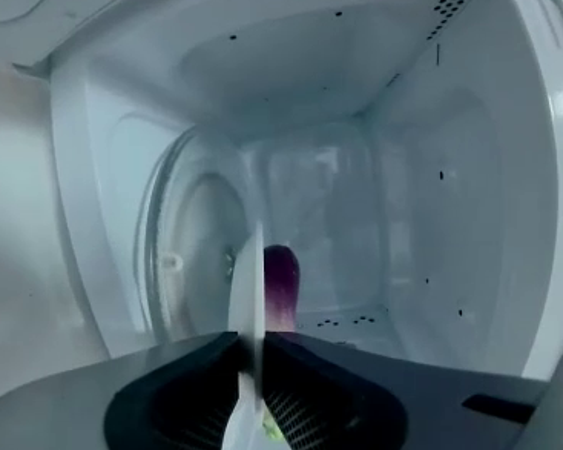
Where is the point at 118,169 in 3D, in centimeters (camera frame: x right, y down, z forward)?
(-7.6, -2.6, 9.1)

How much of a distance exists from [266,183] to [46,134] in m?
0.281

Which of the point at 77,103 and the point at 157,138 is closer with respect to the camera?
the point at 77,103

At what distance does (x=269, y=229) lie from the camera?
352 mm

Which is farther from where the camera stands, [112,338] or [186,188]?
[186,188]

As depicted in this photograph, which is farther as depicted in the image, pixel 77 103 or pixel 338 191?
pixel 338 191

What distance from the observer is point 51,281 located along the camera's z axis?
0.076 metres

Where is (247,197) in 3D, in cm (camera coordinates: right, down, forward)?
(-4.3, -3.6, 29.5)

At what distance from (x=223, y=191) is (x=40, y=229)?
0.157m

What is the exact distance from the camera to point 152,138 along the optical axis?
11.3cm

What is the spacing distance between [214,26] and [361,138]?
0.281 metres

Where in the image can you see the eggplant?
(278, 280)

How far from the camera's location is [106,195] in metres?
0.085

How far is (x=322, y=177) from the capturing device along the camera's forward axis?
33.6cm

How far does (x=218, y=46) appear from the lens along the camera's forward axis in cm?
9.4

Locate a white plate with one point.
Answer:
(247, 292)

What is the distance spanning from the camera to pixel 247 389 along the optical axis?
0.319ft

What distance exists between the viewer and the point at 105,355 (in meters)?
0.095
